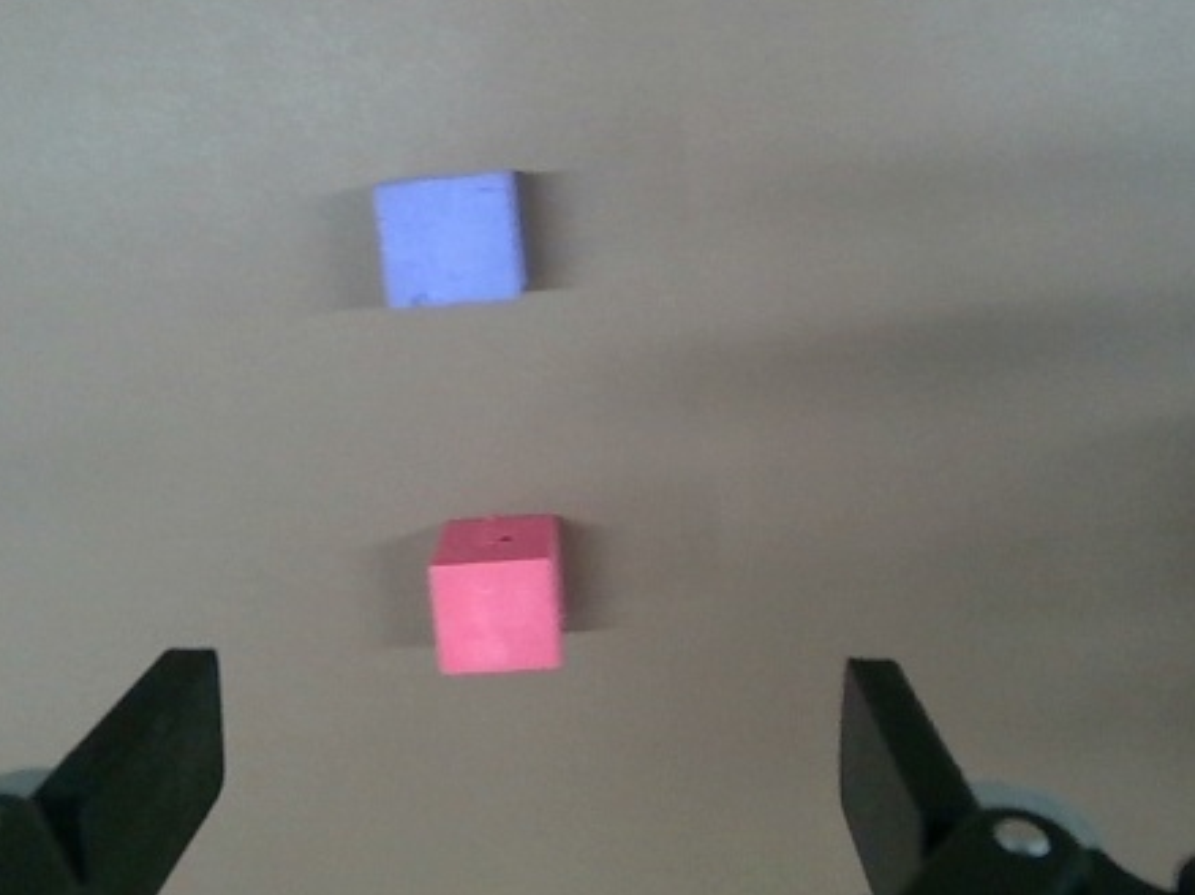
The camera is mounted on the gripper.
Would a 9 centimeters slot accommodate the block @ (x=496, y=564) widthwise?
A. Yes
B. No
A
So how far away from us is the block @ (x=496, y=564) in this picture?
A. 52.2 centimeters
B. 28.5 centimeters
A
